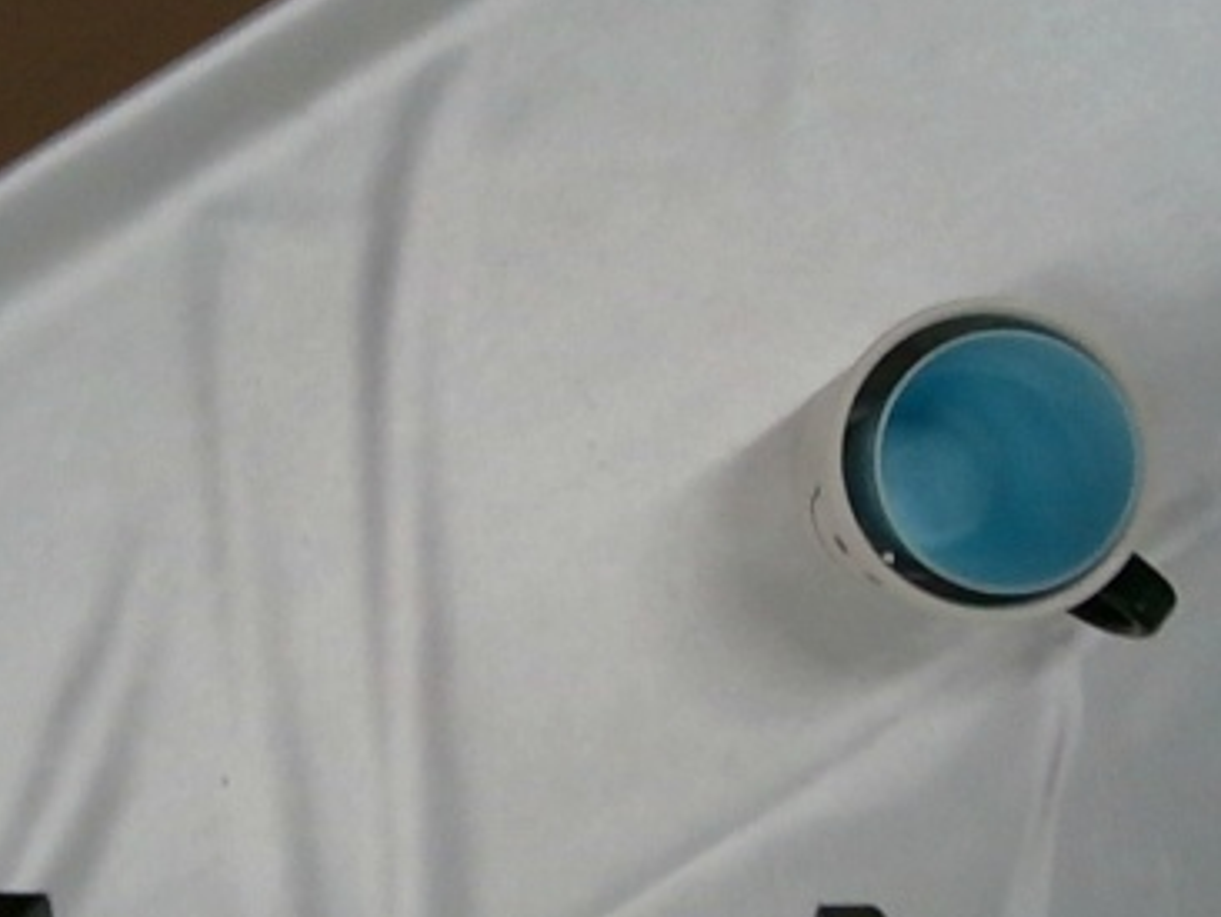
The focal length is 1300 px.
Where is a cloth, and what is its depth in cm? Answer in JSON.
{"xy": [258, 545], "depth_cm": 46.2}
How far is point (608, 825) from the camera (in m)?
0.453
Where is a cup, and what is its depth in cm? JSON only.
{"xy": [979, 451], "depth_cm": 41.3}
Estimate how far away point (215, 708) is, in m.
0.460
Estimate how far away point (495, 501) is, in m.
0.460
